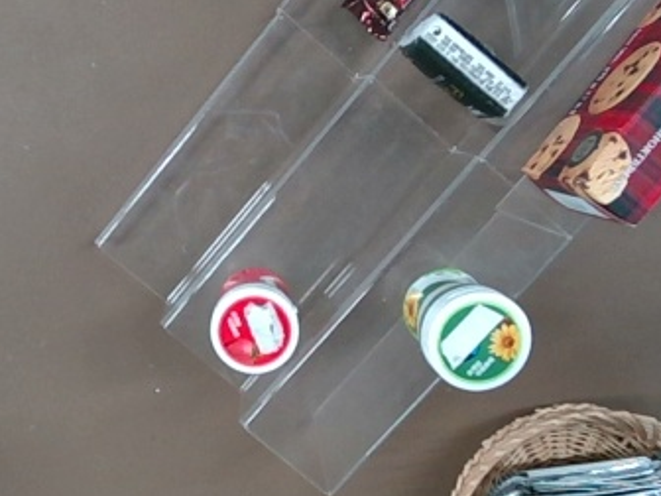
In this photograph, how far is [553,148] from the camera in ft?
1.671

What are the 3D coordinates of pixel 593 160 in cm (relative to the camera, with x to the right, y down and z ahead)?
(13.6, -4.6, 43.1)

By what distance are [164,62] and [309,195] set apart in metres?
0.154

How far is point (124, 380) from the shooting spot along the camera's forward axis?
633mm

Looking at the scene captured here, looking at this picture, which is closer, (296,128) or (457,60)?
(457,60)

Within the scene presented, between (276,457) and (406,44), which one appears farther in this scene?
(276,457)

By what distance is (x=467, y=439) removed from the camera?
67.0cm

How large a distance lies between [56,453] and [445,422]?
0.330m

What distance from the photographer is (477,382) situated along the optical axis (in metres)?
0.413

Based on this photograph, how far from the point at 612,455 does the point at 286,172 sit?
1.122 ft

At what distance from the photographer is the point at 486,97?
0.471 metres

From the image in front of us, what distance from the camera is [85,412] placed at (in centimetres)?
63.6

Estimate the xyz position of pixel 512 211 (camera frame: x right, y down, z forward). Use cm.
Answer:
(11.3, -2.3, 51.2)

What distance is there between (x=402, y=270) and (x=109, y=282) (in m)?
0.235

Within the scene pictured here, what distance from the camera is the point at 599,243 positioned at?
643mm

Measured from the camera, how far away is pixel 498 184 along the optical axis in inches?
22.35

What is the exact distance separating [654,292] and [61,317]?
47.4 cm

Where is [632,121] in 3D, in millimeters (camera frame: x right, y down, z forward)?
(151, -64, 420)

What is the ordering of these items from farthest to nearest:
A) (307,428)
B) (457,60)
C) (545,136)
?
(307,428) > (545,136) > (457,60)

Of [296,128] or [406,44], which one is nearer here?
[406,44]

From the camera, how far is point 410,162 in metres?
0.626

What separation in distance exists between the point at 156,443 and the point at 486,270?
319 mm

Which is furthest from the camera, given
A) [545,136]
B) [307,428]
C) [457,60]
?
[307,428]
